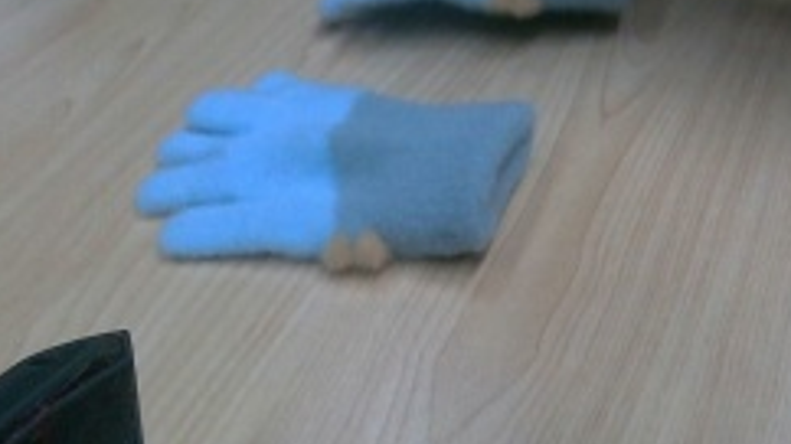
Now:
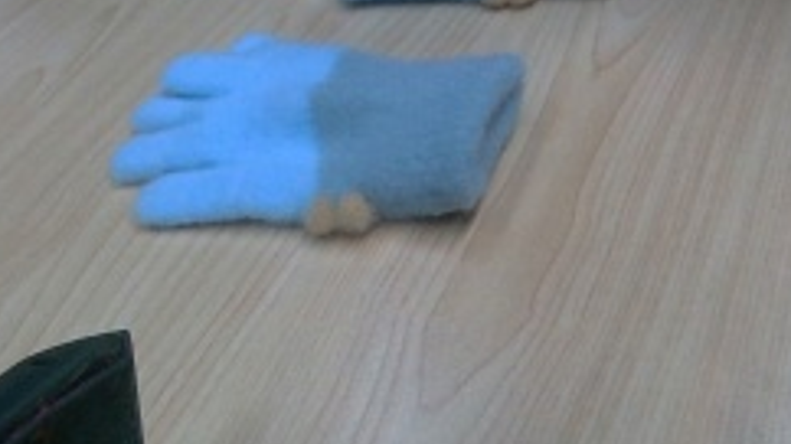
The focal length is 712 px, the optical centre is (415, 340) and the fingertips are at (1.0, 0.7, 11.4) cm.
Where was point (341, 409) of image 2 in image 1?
[354, 441]
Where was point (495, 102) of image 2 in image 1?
[506, 148]
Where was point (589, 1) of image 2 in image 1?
[598, 49]
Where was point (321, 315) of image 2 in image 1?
[337, 348]
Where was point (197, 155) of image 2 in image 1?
[220, 189]
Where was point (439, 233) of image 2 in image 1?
[450, 273]
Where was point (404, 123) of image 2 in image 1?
[419, 166]
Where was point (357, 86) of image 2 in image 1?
[375, 128]
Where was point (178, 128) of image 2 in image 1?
[202, 163]
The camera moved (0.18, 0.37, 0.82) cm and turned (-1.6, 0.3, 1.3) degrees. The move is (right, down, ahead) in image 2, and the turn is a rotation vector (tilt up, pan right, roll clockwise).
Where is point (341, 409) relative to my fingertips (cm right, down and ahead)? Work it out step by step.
Match in image 1: (354, 441)
Lens distortion: small
With the camera's turn undone = (354, 441) rotated by (1.6, -0.3, -1.3) degrees = (353, 422)
Parallax in y = 422 - 409 = 13 px
Pixels from centre = 422 - 340 = 82 px
Depth = (focal length × move down - pixels from centre × move ahead) / parallax = (712 × 0.37 - 82 × 0.82) / 13 = (263.44 - 67.24) / 13 = 196.2 / 13 = 15.1 cm
Right of the camera = (x - centre x) × depth / focal length = (341 - 415) × 15.1 / 712 = -1.6 cm
Down from the camera = (y - centre y) × depth / focal length = (409 - 340) × 15.1 / 712 = 1.5 cm
Offset = (right, down, depth) - fingertips = (-1.6, 1.5, 15.1) - (1.0, 0.7, 11.4) = (-2.6, 0.8, 3.7) cm
Would the fingertips close on that exact spot? no
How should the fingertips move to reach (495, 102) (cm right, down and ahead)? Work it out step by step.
Match in image 1: (506, 148)
Lens distortion: small
With the camera's turn undone = (506, 148) rotated by (1.6, -0.3, -1.3) degrees = (498, 125)
Parallax in y = 125 - 102 = 23 px
Pixels from centre = 125 - 340 = -215 px
Depth = (focal length × move down - pixels from centre × move ahead) / parallax = (712 × 0.37 - (-215) × 0.82) / 23 = (263.44 - (-176.3)) / 23 = 439.74 / 23 = 19.1 cm
Right of the camera = (x - centre x) × depth / focal length = (495 - 415) × 19.1 / 712 = 2.1 cm
Down from the camera = (y - centre y) × depth / focal length = (102 - 340) × 19.1 / 712 = -6.4 cm
Offset = (right, down, depth) - fingertips = (2.1, -6.4, 19.1) - (1.0, 0.7, 11.4) = (1.1, -7.1, 7.7) cm
Would the fingertips close on that exact spot? no
